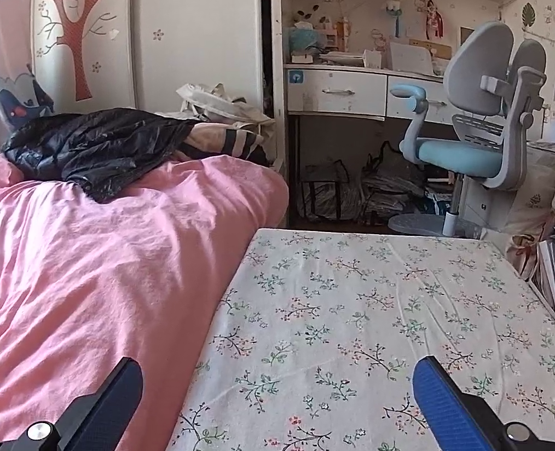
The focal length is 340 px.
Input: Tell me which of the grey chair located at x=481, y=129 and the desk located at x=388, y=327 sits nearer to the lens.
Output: When the grey chair located at x=481, y=129 and the desk located at x=388, y=327 are compared by distance to the camera, the closer is the desk.
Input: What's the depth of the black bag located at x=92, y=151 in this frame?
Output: Seen from the camera, the black bag located at x=92, y=151 lies at a depth of 853mm.
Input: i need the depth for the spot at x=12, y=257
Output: The camera sees the spot at x=12, y=257 at a depth of 501mm.
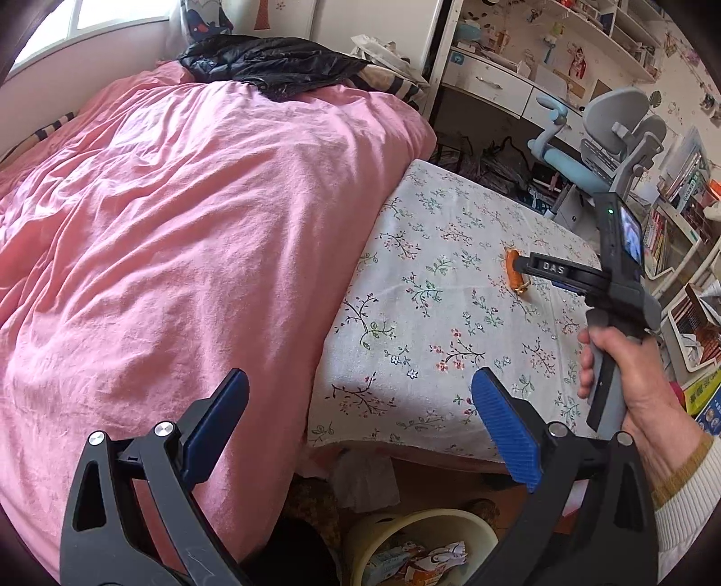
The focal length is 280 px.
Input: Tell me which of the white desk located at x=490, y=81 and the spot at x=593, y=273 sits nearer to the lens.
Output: When the white desk located at x=490, y=81 and the spot at x=593, y=273 are compared by distance to the camera, the closer is the spot at x=593, y=273.
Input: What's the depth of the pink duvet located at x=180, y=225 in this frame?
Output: Seen from the camera, the pink duvet located at x=180, y=225 lies at a depth of 205mm.
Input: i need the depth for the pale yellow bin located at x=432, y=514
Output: The camera sees the pale yellow bin located at x=432, y=514 at a depth of 270mm.
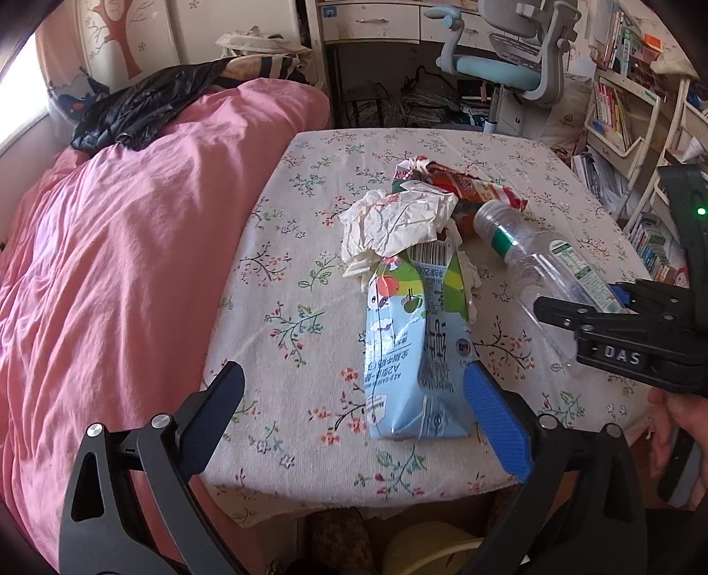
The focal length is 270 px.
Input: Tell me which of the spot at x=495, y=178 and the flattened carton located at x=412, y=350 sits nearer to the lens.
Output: When the spot at x=495, y=178 and the flattened carton located at x=412, y=350 are compared by distance to the camera, the closer is the flattened carton located at x=412, y=350.
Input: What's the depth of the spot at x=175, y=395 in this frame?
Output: Seen from the camera, the spot at x=175, y=395 lies at a depth of 158mm.
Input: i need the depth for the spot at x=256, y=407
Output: The camera sees the spot at x=256, y=407 at a depth of 160mm.
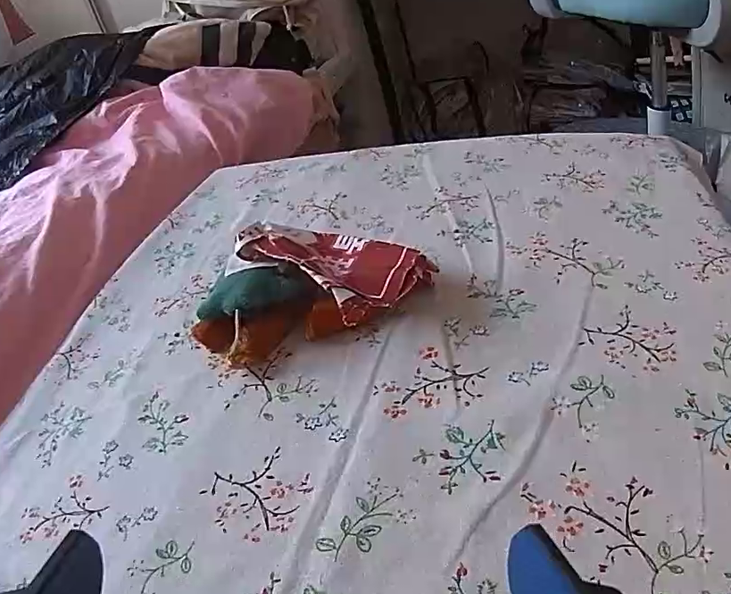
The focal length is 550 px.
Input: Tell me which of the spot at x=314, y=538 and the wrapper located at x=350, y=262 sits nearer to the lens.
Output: When the spot at x=314, y=538 and the wrapper located at x=350, y=262 are compared by distance to the camera, the closer is the spot at x=314, y=538.
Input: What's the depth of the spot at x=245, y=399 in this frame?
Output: Seen from the camera, the spot at x=245, y=399 lies at a depth of 299mm.
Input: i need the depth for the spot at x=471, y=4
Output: The camera sees the spot at x=471, y=4 at a depth of 1574mm.
